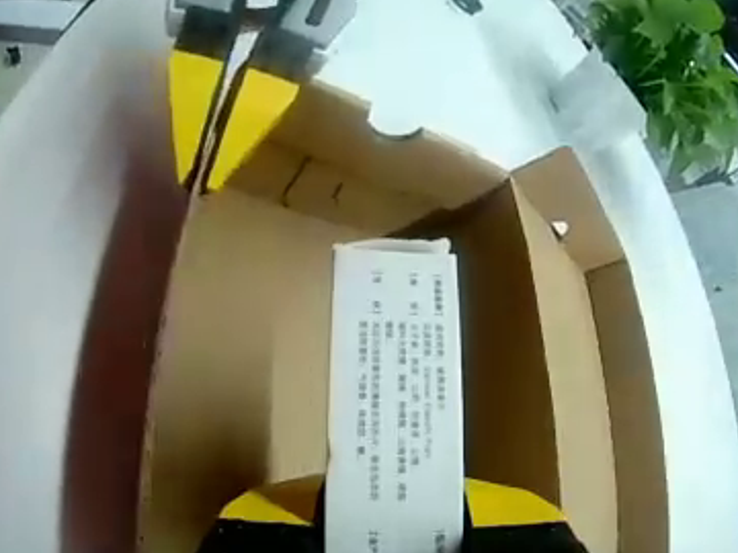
Depth reading at the point at (242, 285)?
[1] 26 millimeters [2] 107 millimeters [3] 216 millimeters [4] 53 millimeters
=> 3
Estimate the camera's range to the point at (552, 427).
[1] 93 millimeters [2] 288 millimeters [3] 164 millimeters
=> 3
What's the distance from my viewpoint to the point at (591, 246)?
[1] 293 millimeters [2] 565 millimeters
=> 1
What distance is there between the point at (288, 203) and the point at (577, 439)?
[1] 126 millimeters [2] 208 millimeters [3] 76 millimeters [4] 46 millimeters
=> 2
Say the depth of the point at (564, 359).
[1] 204 millimeters [2] 82 millimeters [3] 130 millimeters [4] 52 millimeters
=> 1
Is the point at (577, 439) out past 400 millimeters from the camera?
[1] Yes [2] No
=> 2
